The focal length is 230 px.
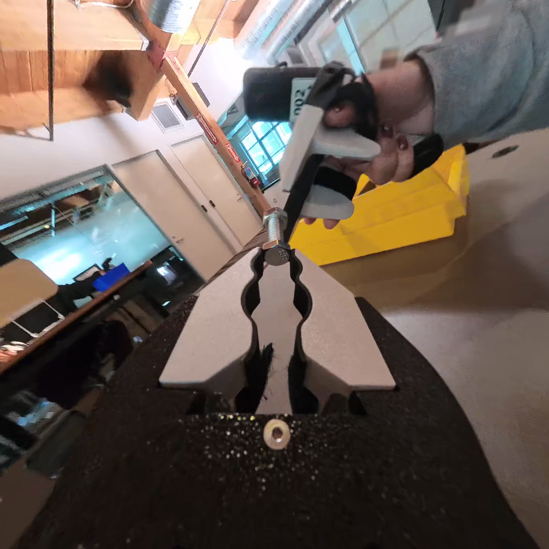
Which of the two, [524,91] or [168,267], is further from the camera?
[168,267]

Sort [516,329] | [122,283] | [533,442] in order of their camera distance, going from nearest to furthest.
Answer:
[533,442] < [516,329] < [122,283]

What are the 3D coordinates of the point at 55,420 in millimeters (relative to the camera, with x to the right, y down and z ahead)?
(-2602, 1730, 2730)

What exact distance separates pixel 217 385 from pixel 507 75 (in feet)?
0.929

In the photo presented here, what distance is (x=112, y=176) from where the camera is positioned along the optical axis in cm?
364.7

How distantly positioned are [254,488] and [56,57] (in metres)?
4.719

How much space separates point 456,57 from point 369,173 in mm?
96

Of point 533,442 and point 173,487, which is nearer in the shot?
point 173,487

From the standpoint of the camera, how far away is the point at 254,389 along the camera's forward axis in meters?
0.276

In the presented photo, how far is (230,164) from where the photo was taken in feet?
12.007

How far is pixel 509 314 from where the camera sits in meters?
0.187

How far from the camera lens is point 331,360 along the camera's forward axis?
7.0 centimetres

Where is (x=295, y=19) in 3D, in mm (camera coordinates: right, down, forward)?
(365, -4380, 3948)

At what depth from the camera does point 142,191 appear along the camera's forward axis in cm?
390.5

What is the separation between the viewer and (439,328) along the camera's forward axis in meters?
0.212

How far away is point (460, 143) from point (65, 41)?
151.25 inches

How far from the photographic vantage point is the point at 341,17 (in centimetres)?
456.6

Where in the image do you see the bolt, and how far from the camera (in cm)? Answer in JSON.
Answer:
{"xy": [274, 237], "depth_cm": 14.2}
